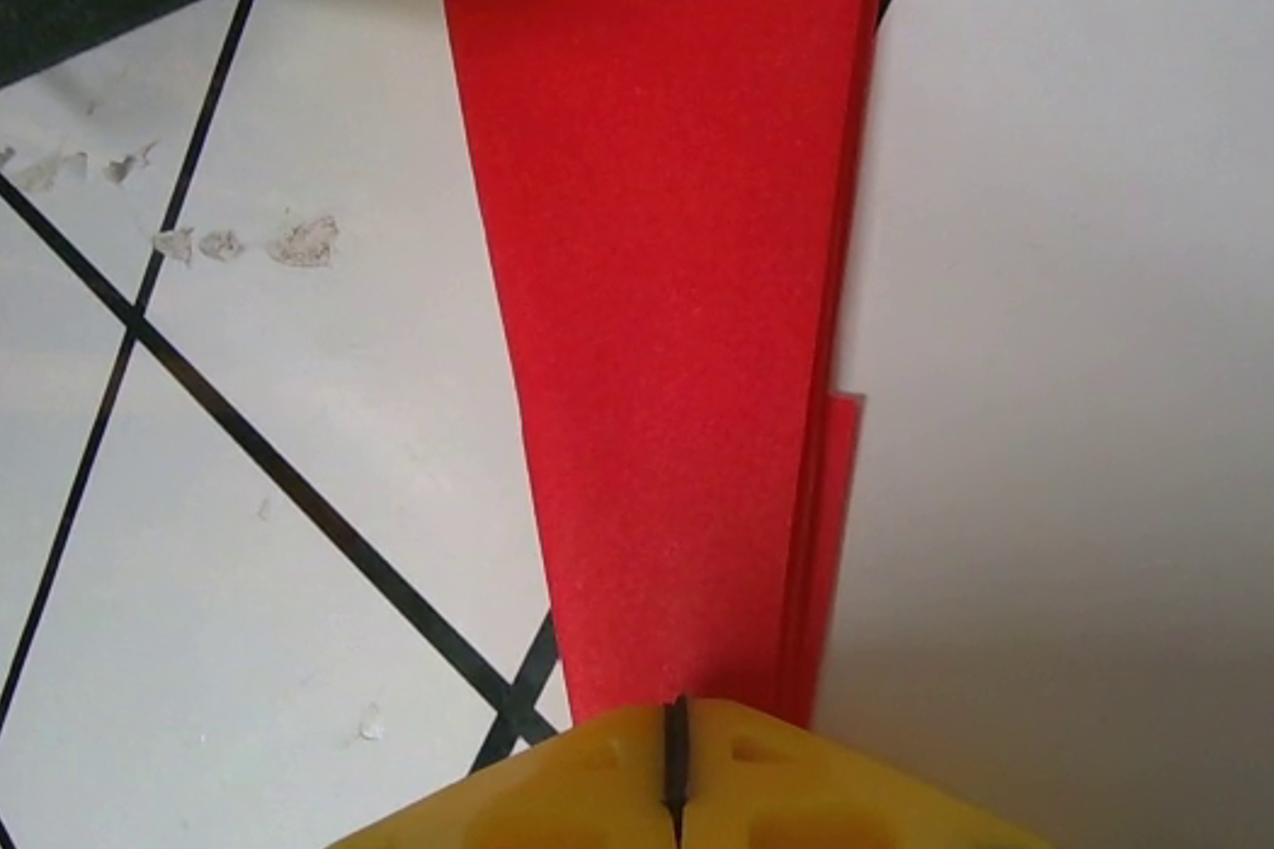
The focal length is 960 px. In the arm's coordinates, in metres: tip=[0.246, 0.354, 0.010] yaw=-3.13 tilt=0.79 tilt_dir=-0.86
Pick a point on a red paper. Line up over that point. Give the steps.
Red paper: at (663, 30)
Going straight down, the gripper lands at: (701, 750)
Gap right in the picture ≈ 0.002 m
Gap up in the picture ≈ 0.073 m
Picture right, in the arm's axes = (cos(yaw), sin(yaw)) = (cos(-3.13), sin(-3.13)) = (-1.000, -0.012)
Picture up, in the arm's axes = (-sin(yaw), cos(yaw)) = (0.012, -1.000)
Move = gap right × picture right + gap up × picture up = 0.002 × (-1.000, -0.012) + 0.073 × (0.012, -1.000) = (-0.001, -0.073) m
Goal = tip + move = (0.246, 0.354) + (-0.001, -0.073) = (0.245, 0.281) m
Length of the move = √((-0.001)² + (-0.073)²) = 0.073 m
Lined up before moving (within 0.02 m)? 0.073 ≥ 0.02, so no
